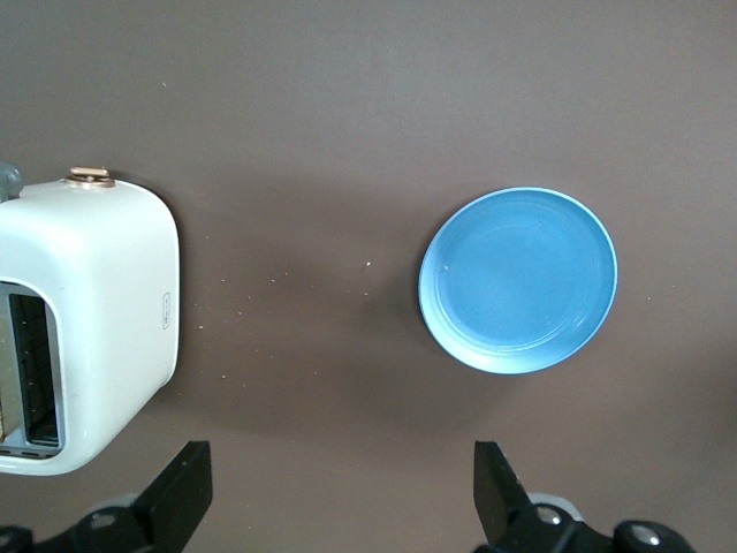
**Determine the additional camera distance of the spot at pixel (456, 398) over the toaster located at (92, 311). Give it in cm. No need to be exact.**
20cm

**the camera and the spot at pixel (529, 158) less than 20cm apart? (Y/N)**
N

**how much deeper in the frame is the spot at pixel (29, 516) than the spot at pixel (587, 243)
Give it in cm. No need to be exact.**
14cm

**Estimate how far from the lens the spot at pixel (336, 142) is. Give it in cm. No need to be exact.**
43cm

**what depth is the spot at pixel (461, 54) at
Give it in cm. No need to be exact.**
41cm

